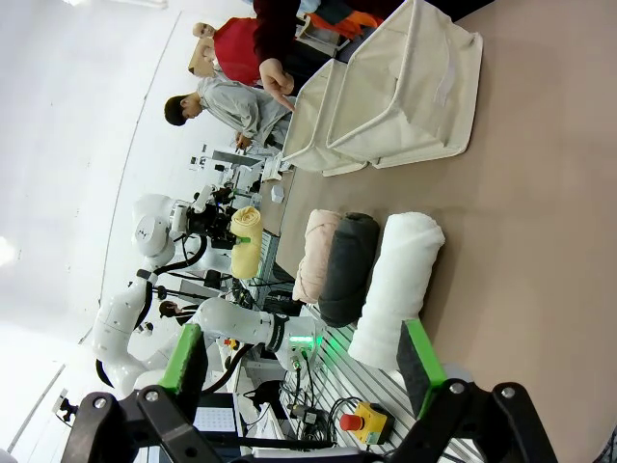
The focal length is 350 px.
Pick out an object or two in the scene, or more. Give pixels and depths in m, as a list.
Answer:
- white towel [395, 280]: 0.435 m

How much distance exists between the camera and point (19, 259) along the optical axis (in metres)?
3.952

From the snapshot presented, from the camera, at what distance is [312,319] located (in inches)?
44.91

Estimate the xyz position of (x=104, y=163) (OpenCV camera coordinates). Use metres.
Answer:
(-2.952, -1.081, 4.381)

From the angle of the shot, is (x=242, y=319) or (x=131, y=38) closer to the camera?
(x=242, y=319)

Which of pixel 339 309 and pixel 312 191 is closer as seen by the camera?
pixel 339 309

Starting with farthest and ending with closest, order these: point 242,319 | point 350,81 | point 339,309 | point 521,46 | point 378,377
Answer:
1. point 242,319
2. point 378,377
3. point 350,81
4. point 339,309
5. point 521,46

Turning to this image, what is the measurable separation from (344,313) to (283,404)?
796mm

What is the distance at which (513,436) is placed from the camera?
0.232 feet

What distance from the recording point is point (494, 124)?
407mm

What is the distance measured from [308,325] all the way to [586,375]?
94.3 cm

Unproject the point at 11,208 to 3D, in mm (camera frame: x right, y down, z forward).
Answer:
(-4423, -440, 3828)

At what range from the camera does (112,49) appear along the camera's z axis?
406.6 cm

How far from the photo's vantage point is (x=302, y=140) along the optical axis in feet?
3.134

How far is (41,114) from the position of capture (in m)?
3.832

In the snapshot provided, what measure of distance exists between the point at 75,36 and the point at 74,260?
11.170 ft

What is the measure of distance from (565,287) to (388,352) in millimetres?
240

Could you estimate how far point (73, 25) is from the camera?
3.707 metres
